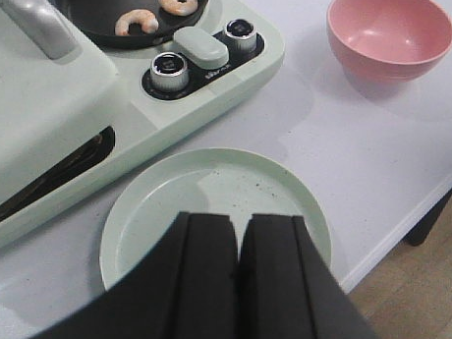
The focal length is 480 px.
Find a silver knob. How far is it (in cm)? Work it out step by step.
Pixel: (169, 67)
Opposite edges: (150, 72), (188, 72)
Size in pixels = 188 - 150 = 38 px
Actual size: about 3.2 cm
Depth = focal length * actual size / size in pixels = 480 * 3.2 / 38 = 40.4 cm
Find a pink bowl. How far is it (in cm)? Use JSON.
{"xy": [390, 33], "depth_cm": 57.4}
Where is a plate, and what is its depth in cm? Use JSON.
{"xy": [235, 183], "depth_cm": 44.1}
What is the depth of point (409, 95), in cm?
53.0
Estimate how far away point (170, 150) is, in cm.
46.5
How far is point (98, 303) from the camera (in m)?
0.076
